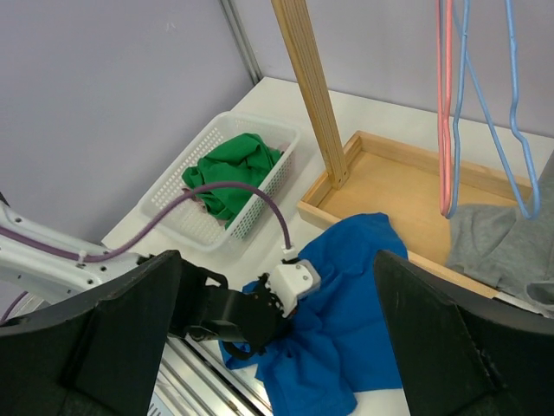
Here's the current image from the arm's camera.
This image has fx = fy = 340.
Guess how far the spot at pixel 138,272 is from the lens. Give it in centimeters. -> Somewhere near 11.3 centimeters.
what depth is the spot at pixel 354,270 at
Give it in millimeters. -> 613 millimeters from the camera.
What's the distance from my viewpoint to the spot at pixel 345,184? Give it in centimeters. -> 74.8 centimeters from the camera.
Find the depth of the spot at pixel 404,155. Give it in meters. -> Close to 0.714 meters.
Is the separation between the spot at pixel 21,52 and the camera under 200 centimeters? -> yep
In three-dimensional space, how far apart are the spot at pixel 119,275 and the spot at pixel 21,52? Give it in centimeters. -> About 56.4 centimeters.
